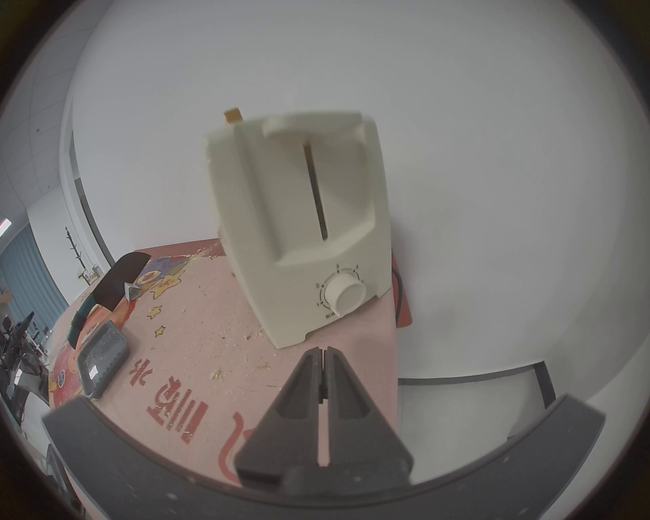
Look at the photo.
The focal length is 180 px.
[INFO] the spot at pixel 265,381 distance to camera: 11.6 centimeters
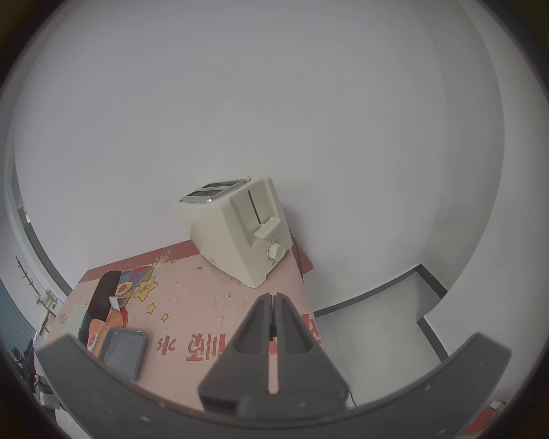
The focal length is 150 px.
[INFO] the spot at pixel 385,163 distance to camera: 41.0 centimeters
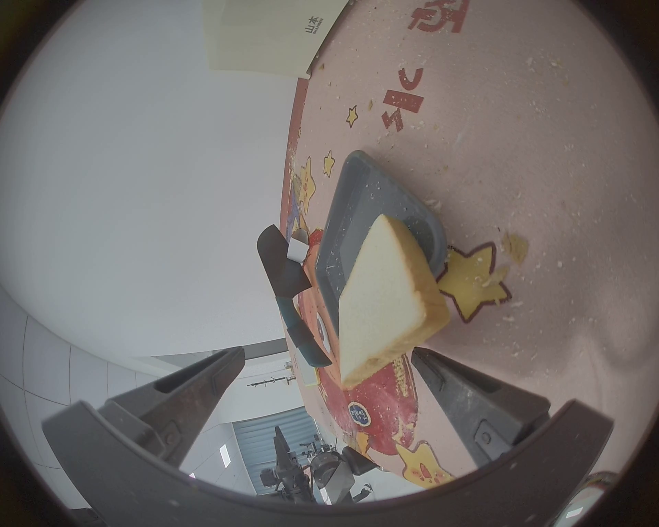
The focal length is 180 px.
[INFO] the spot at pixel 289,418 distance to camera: 403.7 centimeters
